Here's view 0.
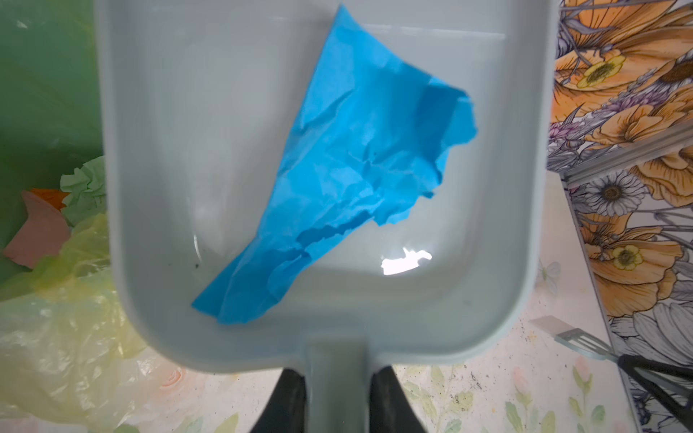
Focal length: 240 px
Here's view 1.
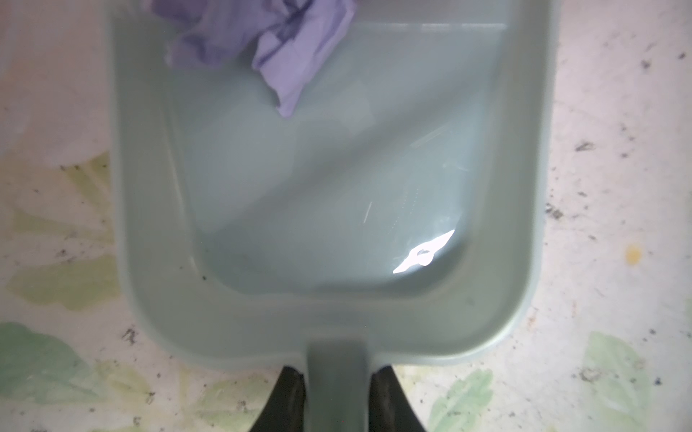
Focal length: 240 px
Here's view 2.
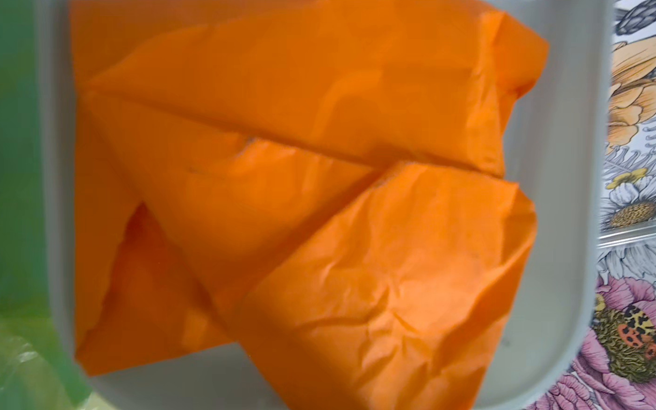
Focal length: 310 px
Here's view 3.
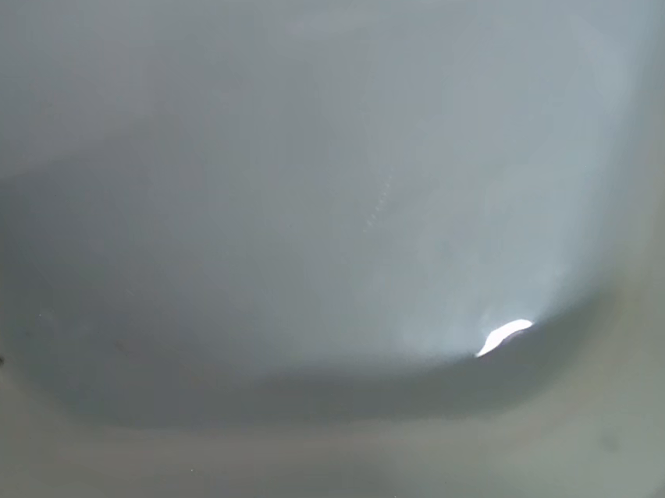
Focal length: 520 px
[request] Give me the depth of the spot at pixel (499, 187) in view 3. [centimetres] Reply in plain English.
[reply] Measured from the camera, the spot at pixel (499, 187) in view 3 is 8.8 cm away.
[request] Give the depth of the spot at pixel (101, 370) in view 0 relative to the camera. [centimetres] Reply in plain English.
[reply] From the lens, the spot at pixel (101, 370) in view 0 is about 14.2 cm away.
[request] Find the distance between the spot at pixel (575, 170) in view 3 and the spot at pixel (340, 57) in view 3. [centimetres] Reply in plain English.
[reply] distance from the spot at pixel (575, 170) in view 3 to the spot at pixel (340, 57) in view 3 is roughly 4.4 cm
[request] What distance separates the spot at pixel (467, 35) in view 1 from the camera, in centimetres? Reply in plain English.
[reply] From the lens, the spot at pixel (467, 35) in view 1 is about 8.3 cm away.
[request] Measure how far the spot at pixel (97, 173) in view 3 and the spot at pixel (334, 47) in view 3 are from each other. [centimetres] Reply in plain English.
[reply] The segment joining the spot at pixel (97, 173) in view 3 and the spot at pixel (334, 47) in view 3 has a length of 4.0 cm.
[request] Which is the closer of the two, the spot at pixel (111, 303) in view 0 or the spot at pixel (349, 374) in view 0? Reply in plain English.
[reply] When the spot at pixel (111, 303) in view 0 and the spot at pixel (349, 374) in view 0 are compared by distance to the camera, the closer is the spot at pixel (349, 374) in view 0.
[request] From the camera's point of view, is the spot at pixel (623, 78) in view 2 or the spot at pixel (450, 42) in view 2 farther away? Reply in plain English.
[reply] Checking the spot at pixel (450, 42) in view 2 against the spot at pixel (623, 78) in view 2, the farther from the camera turns out to be the spot at pixel (623, 78) in view 2.
